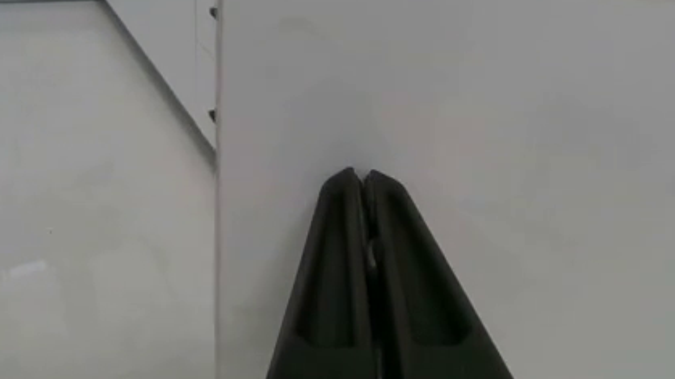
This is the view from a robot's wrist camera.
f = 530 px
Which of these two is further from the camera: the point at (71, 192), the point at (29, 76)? The point at (29, 76)
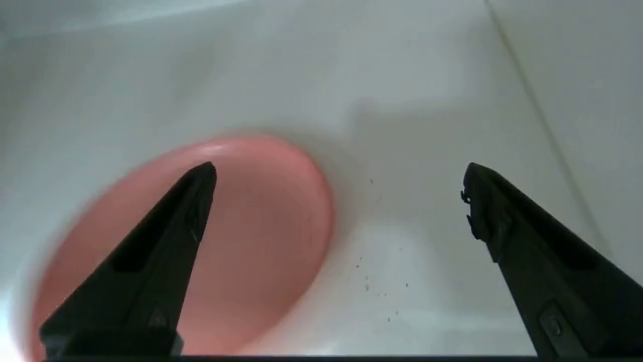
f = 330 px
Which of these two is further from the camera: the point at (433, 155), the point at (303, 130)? The point at (303, 130)
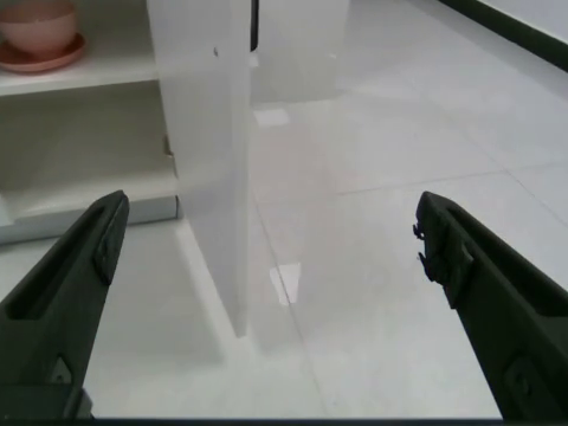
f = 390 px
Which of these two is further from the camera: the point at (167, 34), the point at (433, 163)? The point at (433, 163)
